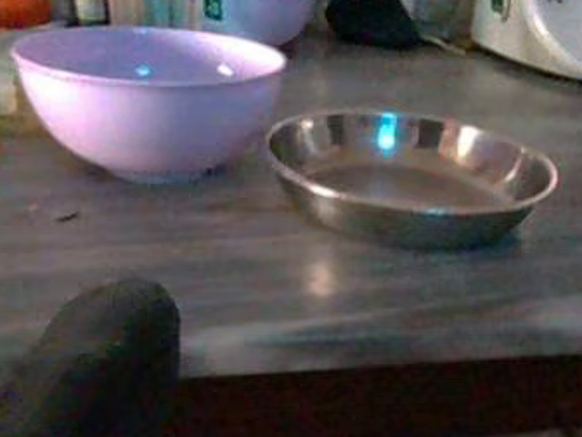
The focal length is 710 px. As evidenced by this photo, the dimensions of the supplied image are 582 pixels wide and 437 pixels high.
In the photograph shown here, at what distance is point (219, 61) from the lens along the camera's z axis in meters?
0.441

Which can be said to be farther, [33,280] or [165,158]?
[165,158]

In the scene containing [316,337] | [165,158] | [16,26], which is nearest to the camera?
[316,337]

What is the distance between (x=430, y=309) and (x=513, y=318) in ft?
0.115

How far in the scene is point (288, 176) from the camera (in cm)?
33.9

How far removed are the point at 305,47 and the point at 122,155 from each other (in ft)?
1.481

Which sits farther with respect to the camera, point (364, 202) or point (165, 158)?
point (165, 158)

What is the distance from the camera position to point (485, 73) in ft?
2.395

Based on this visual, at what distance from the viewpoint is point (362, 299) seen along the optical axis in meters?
0.291

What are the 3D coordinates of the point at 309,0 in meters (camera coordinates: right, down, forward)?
(0.020, -0.216, 0.727)

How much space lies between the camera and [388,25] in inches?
31.62

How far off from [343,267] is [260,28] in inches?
17.26

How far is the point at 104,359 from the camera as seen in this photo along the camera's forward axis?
77 millimetres

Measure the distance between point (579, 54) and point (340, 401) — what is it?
0.509m

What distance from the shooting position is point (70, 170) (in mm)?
400

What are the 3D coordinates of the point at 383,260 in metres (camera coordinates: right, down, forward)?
(0.043, 0.020, 0.323)

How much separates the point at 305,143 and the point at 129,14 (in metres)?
0.210

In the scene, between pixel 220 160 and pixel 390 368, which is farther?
pixel 220 160

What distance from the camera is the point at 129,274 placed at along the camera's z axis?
0.299m

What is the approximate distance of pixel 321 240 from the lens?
337 millimetres

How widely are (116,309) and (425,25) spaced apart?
2.780 ft

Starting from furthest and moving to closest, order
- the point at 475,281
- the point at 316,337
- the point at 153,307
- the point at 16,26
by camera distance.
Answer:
the point at 16,26 > the point at 475,281 > the point at 316,337 > the point at 153,307

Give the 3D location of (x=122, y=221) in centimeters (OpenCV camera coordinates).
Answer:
(-8.0, 0.2, 34.7)
